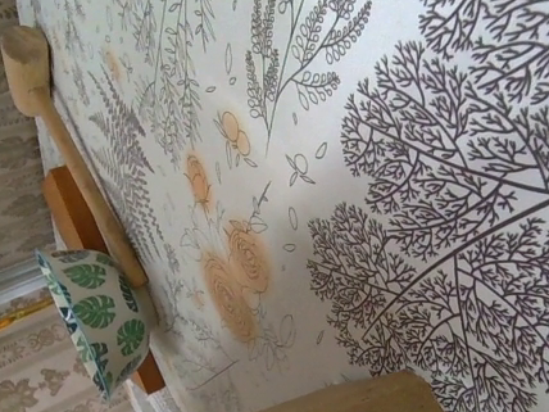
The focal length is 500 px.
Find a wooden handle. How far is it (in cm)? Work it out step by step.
Pixel: (114, 234)
Edge pixels: (38, 90), (141, 287)
Span in pixels = sqrt((141 - 38)^2 + (287 - 90)^2) = 222 px
Actual span ≈ 15.3 cm
Depth = focal length * actual span / span in pixels = 500 * 15.3 / 222 = 34.5 cm
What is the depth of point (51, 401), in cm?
81.7
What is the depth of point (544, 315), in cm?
9.0
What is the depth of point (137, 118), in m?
0.233
